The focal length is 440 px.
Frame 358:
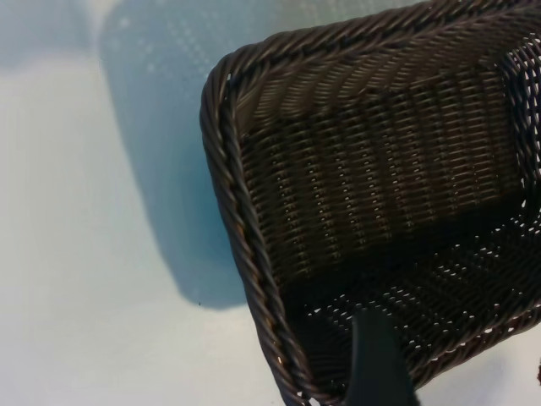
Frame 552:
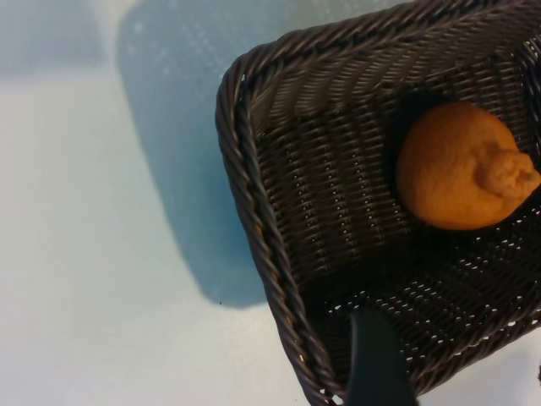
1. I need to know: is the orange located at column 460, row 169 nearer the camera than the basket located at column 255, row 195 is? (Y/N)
N
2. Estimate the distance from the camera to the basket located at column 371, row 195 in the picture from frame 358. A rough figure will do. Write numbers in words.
thirty-five centimetres
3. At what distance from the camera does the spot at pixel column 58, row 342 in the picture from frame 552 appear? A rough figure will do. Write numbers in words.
thirty centimetres
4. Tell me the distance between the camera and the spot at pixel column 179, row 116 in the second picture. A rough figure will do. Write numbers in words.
thirty-one centimetres
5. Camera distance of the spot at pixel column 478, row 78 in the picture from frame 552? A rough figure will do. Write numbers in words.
thirty-seven centimetres
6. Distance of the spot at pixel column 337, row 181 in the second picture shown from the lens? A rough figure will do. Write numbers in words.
thirty-four centimetres
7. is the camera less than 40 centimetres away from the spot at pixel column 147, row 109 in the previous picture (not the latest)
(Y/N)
Y
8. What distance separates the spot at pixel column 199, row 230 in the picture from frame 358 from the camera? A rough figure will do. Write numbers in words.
thirty-two centimetres
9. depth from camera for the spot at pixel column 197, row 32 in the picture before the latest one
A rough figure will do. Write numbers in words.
thirty centimetres
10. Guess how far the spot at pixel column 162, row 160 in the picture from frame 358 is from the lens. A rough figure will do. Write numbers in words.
thirty-one centimetres
